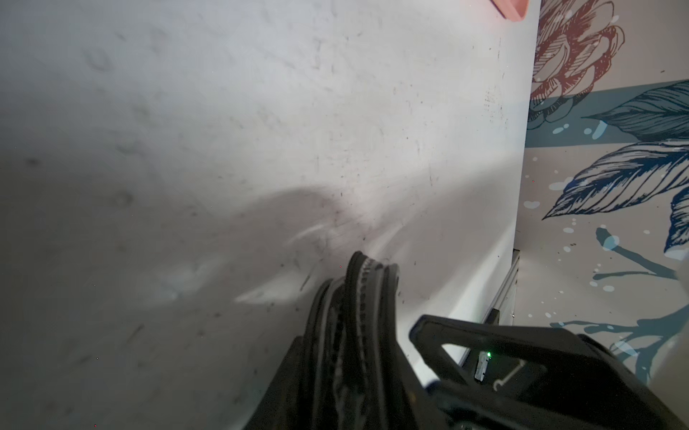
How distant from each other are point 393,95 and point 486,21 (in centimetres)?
17.4

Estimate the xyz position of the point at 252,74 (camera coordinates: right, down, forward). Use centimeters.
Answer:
(-2.9, -4.0, 7.6)

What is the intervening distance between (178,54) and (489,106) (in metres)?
0.291

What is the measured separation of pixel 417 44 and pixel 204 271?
15.6 centimetres

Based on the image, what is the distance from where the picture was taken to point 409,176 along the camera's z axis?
0.155 m

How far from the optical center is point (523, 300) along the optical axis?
22.82 inches

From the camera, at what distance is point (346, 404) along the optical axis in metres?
0.065

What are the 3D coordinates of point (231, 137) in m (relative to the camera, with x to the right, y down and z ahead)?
(-0.034, -0.021, 0.075)

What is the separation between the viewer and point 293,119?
0.291ft

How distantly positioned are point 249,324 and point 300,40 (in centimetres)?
9.8

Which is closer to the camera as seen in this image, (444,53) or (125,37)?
(125,37)

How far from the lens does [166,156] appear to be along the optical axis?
0.064m

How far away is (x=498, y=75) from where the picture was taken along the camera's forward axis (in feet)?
0.885

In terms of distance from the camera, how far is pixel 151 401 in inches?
2.71

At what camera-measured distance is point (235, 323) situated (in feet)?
0.275

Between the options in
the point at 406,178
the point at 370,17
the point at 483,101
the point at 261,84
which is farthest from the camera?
the point at 483,101

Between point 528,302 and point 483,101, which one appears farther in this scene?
point 528,302

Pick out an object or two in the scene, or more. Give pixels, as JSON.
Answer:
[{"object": "case", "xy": [357, 316]}]
